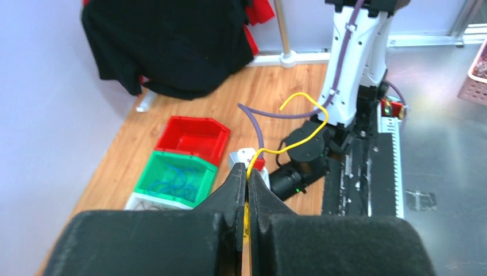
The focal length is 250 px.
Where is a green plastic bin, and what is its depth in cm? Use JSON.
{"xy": [178, 176], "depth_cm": 70.4}
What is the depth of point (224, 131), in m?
0.70
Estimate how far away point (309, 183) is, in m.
0.43
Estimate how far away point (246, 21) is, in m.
0.77
